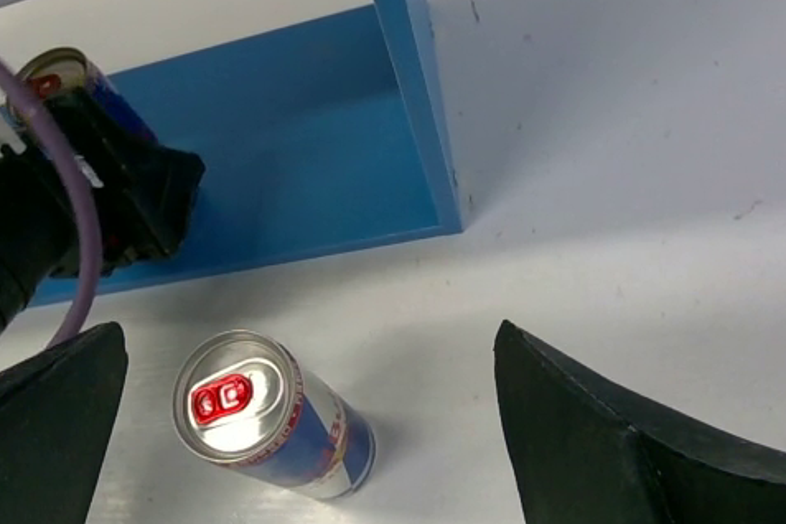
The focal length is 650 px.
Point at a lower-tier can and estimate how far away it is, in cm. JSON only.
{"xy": [256, 414], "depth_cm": 24.1}
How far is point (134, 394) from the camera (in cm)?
41.2
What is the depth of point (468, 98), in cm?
43.5
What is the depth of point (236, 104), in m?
0.481
